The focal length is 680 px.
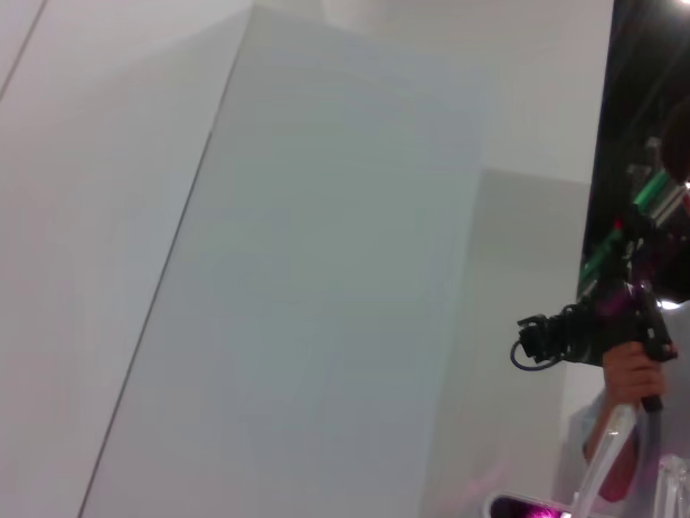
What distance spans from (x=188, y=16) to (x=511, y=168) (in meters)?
1.436

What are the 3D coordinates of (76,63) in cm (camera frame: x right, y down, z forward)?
(-25.0, -18.3, 64.0)

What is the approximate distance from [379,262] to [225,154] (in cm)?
26.1

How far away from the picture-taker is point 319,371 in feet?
2.797

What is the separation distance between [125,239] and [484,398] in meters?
1.248

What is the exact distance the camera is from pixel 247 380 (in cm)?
84.4

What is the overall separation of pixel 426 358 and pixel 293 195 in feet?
0.933

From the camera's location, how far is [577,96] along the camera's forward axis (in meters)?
2.215

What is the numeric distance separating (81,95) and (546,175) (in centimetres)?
168.7

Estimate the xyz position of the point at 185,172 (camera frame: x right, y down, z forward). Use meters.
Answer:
(-0.213, -0.115, 0.906)

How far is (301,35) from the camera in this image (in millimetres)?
1029

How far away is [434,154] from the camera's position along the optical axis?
3.212 feet

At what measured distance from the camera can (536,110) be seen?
2.182 meters

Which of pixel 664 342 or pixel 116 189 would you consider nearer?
pixel 116 189

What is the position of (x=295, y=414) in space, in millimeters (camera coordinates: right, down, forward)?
(-60, 191, 833)

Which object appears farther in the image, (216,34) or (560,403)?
(560,403)

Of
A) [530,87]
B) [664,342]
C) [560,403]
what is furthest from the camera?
[530,87]

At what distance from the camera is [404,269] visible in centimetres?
90.9

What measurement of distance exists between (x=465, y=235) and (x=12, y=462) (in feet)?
1.983

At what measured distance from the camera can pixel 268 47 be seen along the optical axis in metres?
1.012

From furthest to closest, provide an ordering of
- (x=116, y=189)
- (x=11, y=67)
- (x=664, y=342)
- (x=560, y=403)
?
(x=560, y=403)
(x=664, y=342)
(x=116, y=189)
(x=11, y=67)

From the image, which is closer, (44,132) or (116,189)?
(44,132)

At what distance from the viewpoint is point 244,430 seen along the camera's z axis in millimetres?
824
